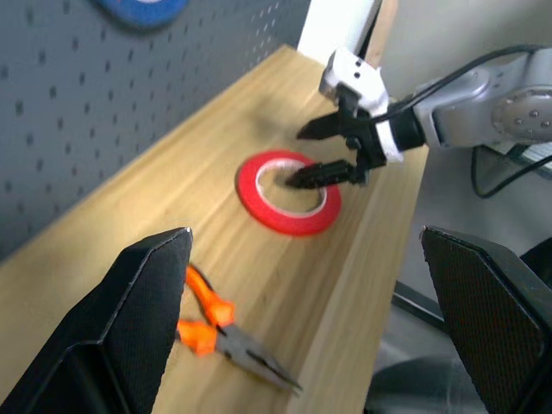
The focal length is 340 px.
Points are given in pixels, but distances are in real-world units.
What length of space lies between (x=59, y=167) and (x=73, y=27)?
0.114 metres

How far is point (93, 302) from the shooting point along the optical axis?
6.3cm

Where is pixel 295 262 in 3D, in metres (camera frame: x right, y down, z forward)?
(0.020, 0.050, 0.317)

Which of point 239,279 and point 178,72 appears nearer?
point 239,279

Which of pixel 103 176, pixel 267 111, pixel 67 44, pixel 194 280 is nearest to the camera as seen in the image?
pixel 67 44

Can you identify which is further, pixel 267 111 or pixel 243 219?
pixel 267 111

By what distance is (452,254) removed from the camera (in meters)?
0.085

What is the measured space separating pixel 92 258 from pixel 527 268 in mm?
283

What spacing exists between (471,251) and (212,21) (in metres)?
0.387

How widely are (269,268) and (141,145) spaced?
7.29 inches

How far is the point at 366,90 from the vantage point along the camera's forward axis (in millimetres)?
312

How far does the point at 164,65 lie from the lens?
13.29 inches

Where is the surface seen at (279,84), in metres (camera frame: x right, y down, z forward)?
(0.008, -0.185, 0.497)

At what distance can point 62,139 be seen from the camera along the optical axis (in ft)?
0.875

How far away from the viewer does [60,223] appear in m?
0.278

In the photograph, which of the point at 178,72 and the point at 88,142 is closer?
the point at 88,142

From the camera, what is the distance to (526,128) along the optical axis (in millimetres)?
256

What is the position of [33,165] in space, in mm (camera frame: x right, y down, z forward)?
(-184, -34, 255)

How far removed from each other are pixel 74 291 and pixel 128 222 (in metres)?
0.071

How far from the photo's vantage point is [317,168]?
0.365m

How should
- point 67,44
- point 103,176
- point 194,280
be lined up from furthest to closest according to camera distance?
point 103,176 > point 194,280 > point 67,44

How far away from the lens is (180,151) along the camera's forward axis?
0.365 m
